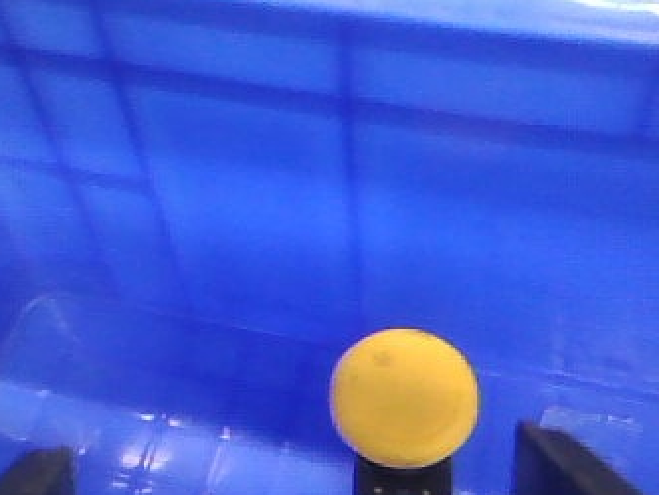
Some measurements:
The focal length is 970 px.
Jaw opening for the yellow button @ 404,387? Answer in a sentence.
That'd be about 1.5 inches.
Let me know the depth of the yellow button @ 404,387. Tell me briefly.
Somewhere near 10.0 inches.
